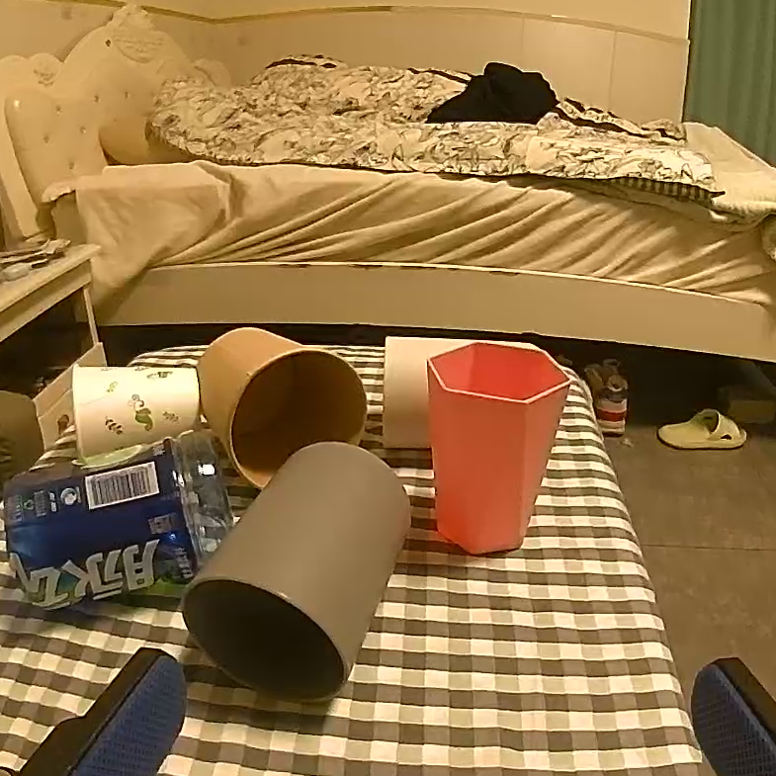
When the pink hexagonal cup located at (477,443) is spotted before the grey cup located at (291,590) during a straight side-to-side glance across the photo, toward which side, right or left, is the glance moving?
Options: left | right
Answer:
left
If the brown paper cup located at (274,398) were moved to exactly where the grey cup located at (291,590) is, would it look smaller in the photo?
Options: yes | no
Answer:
no
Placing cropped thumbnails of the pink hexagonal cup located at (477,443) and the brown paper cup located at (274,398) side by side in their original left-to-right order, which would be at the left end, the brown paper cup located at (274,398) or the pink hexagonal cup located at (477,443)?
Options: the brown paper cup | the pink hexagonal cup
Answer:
the brown paper cup
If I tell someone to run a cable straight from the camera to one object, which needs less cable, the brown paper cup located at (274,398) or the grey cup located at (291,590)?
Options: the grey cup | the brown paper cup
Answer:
the grey cup
